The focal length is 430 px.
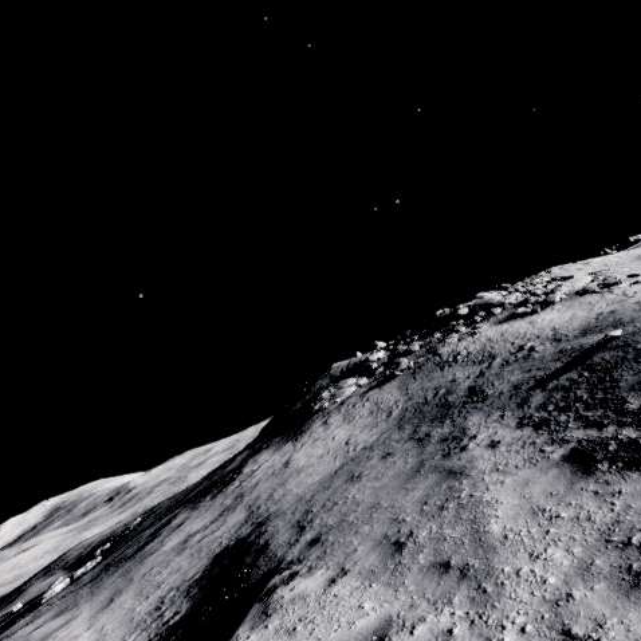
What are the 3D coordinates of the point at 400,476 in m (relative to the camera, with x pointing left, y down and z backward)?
(-1.88, 3.69, -9.61)

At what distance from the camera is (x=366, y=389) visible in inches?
876

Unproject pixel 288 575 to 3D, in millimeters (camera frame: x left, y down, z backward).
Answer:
(527, 4460, -7181)

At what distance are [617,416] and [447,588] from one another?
15.7ft

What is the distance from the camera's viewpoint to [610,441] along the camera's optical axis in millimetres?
6164

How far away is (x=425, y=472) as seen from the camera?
8.87 meters

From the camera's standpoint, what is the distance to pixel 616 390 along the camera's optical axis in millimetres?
8287

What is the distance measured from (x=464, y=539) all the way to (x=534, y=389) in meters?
6.82

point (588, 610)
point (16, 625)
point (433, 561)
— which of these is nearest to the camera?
point (588, 610)

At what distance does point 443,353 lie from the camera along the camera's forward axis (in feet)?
67.3

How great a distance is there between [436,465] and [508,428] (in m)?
1.82

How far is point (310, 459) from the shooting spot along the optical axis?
15.7 meters

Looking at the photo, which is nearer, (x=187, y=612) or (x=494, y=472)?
(x=494, y=472)

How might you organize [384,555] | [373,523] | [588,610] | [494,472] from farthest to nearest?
[373,523] > [494,472] > [384,555] > [588,610]

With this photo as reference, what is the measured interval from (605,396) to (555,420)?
1.23 m

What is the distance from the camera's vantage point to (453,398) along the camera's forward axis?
13.9m

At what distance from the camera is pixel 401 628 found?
13.4 ft

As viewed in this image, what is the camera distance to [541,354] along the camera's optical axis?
1362cm

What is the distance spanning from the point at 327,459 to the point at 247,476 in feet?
14.7

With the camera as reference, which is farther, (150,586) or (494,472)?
(150,586)

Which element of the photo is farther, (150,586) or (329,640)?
(150,586)

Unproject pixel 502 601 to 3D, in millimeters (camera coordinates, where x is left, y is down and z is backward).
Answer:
(-1767, 2745, -3819)

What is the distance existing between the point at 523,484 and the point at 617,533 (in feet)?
6.70
